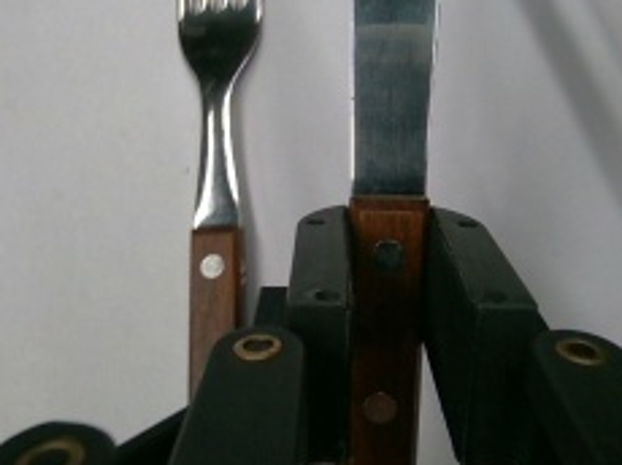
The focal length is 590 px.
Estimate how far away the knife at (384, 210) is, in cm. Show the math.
Actual size: about 1.2 cm
Endpoints: (350, 209), (428, 212)
Apparent size = sqrt((428 - 350)^2 + (212 - 209)^2) = 78 px
Distance from the camera = focal length * actual size / apparent size = 590 * 1.2 / 78 = 9.1 cm
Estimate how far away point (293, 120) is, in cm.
16.0
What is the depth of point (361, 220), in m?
0.090
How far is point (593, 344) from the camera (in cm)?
6.7
